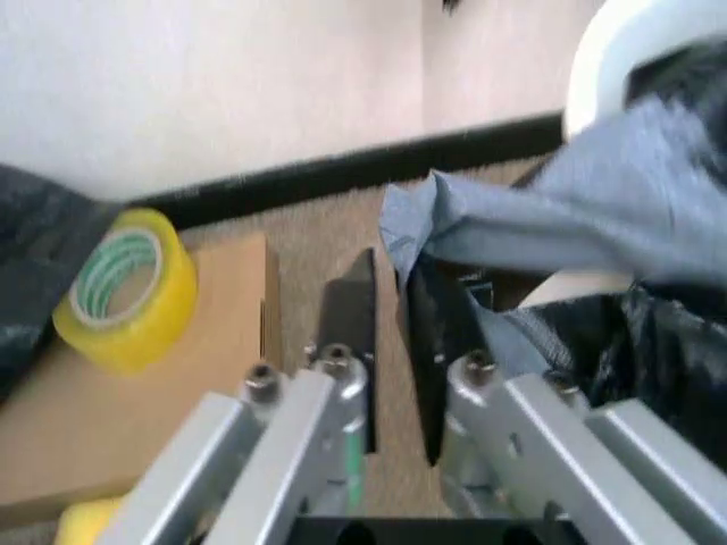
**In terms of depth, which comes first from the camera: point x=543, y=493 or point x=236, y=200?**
Going with point x=543, y=493.

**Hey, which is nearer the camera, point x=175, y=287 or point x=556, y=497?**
Point x=556, y=497 is in front.

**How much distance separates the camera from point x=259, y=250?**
It's 41 cm away.

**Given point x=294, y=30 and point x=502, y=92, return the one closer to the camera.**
Point x=294, y=30 is closest.

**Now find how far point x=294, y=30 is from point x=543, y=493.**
38 cm or so.

